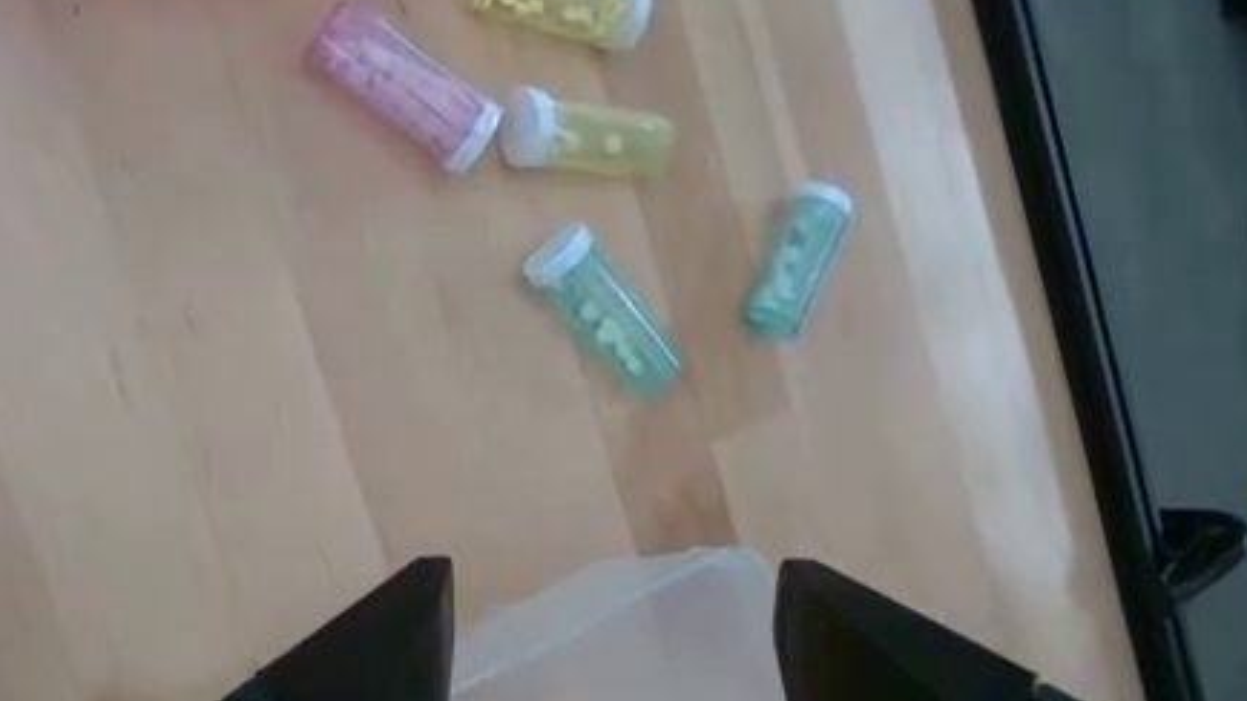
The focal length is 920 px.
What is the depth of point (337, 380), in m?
0.297
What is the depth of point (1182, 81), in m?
2.102
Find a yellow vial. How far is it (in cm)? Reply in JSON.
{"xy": [584, 4], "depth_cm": 33.2}
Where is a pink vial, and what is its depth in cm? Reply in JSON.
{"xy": [360, 50], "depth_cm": 29.0}
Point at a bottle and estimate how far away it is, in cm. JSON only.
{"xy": [596, 303], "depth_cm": 32.3}
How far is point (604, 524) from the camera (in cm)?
34.1
